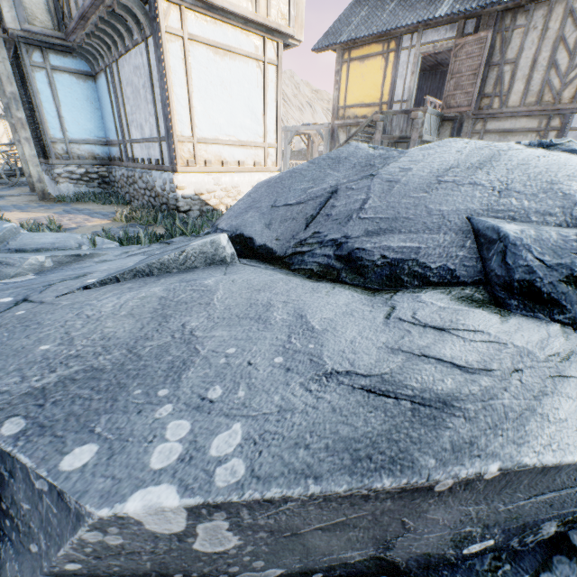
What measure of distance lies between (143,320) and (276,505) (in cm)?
148

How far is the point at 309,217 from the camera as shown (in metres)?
3.59

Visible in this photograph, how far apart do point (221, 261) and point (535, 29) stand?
496 inches

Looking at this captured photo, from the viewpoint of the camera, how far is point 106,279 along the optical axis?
7.90 feet

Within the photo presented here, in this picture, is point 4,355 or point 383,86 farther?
point 383,86

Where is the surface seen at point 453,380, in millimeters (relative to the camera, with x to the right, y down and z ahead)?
(1006, 559, 1764)

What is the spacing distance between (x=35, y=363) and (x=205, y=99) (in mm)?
6342

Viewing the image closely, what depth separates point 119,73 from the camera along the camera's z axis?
7.05m

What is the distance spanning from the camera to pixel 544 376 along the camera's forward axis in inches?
72.2

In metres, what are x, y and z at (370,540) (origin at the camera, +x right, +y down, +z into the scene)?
(0.48, 1.46, 1.67)

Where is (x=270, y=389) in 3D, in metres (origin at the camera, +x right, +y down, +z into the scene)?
(-0.11, 0.60, 1.69)

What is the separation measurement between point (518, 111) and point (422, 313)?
11423mm

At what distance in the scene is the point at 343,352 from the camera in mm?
1979

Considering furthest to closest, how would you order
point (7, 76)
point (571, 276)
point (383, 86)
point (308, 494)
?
point (383, 86) → point (7, 76) → point (571, 276) → point (308, 494)

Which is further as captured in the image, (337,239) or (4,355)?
(337,239)

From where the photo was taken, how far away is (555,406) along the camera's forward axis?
167cm

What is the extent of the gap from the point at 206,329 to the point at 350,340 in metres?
1.05

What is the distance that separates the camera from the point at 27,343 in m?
1.77

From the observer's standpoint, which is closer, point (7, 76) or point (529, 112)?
point (7, 76)

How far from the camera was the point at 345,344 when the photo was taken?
2049mm

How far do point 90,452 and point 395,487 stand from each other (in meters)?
1.40

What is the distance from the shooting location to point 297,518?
4.56ft

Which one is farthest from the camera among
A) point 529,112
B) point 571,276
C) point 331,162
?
point 529,112
